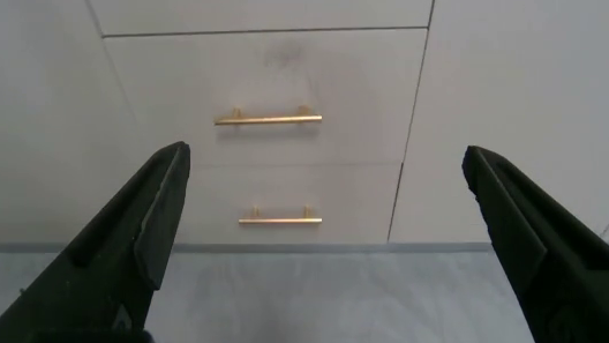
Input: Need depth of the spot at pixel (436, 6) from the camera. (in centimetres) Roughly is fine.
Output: 46
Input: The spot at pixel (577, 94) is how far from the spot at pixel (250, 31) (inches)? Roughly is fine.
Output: 19
